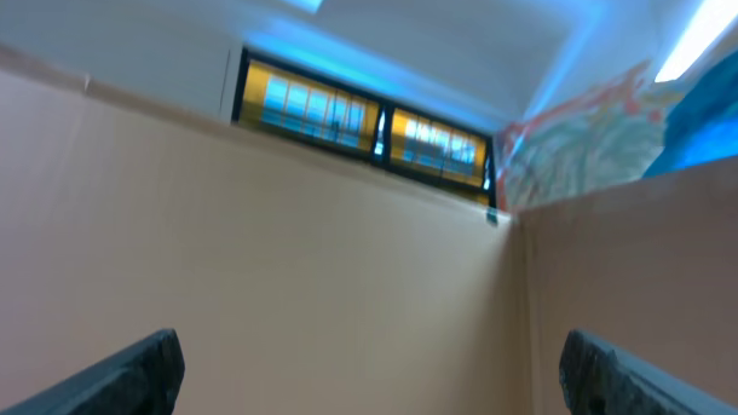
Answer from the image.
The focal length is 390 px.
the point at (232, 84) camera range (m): 2.186
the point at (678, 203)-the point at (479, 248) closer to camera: point at (678, 203)
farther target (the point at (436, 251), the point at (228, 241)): point at (436, 251)
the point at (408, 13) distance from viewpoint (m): 2.123
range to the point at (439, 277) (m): 0.985
